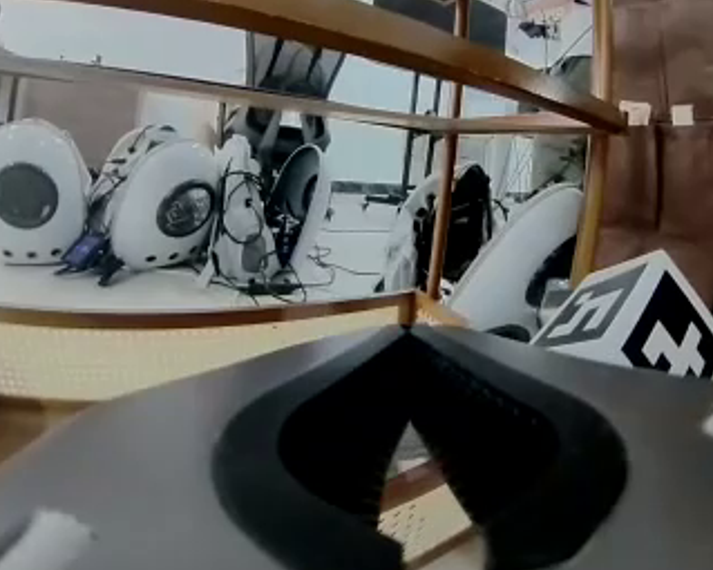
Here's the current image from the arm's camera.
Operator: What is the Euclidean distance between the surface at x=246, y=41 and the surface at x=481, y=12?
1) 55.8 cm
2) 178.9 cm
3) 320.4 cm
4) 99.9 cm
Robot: 2
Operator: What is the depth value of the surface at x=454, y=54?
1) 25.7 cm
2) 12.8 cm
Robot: 2
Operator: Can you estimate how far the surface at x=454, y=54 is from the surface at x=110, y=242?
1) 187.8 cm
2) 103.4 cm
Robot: 2
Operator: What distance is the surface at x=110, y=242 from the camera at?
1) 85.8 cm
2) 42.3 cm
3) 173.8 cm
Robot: 1
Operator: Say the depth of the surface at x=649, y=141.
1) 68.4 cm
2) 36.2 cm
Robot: 2
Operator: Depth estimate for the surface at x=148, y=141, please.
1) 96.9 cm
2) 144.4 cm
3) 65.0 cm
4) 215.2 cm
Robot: 1
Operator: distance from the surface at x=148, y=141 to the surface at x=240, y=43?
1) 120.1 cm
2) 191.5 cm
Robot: 2
